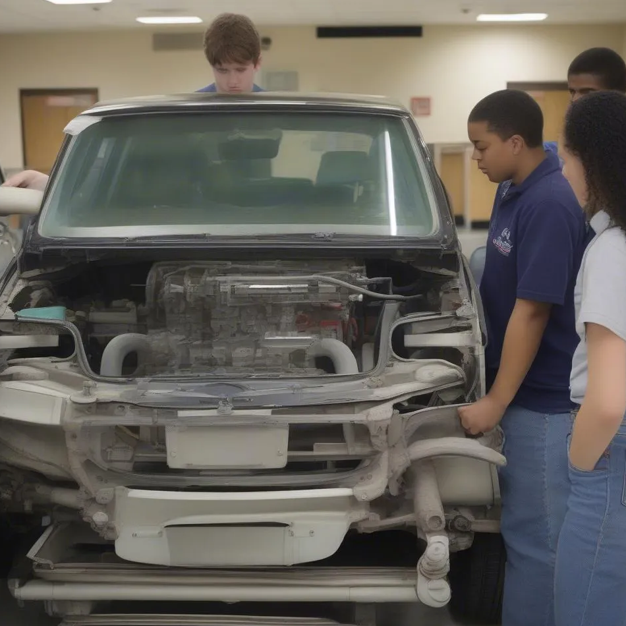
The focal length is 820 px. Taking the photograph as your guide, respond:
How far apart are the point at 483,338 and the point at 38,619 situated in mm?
1859

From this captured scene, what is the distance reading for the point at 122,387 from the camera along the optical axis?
2.40 meters

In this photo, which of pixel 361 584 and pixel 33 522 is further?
pixel 33 522

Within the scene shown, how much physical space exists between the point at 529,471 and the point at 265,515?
787 millimetres

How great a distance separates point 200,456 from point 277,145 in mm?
1461

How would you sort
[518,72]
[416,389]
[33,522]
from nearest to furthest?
[416,389] < [33,522] < [518,72]

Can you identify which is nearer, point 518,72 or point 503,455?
point 503,455

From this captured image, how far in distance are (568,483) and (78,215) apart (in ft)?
6.34

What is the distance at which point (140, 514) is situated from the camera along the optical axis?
233cm

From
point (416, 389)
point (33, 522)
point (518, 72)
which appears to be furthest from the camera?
point (518, 72)

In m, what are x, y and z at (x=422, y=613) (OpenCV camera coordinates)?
(0.39, 1.09, 2.97)

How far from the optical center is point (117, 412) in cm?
232

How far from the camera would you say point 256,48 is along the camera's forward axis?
12.4ft

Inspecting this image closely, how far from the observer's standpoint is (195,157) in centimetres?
328

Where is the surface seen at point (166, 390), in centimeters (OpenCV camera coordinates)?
(-42, 22, 237)

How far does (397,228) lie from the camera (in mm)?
2915

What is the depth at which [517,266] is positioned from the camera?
248cm

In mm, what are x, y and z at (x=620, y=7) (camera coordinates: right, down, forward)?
(4277, -4250, 11472)

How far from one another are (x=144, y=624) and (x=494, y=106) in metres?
1.92

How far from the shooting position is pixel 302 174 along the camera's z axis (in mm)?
3297

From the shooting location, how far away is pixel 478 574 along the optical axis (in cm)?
274

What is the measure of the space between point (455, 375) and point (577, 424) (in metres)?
0.64
